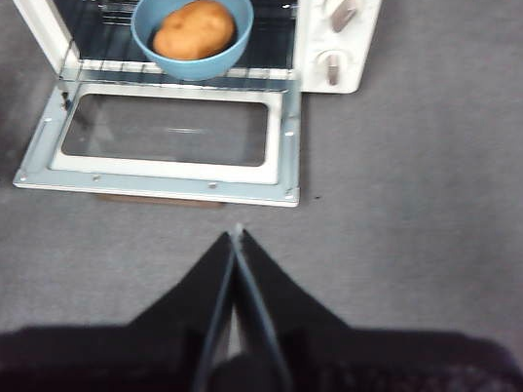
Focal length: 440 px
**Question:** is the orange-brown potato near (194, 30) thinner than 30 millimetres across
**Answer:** no

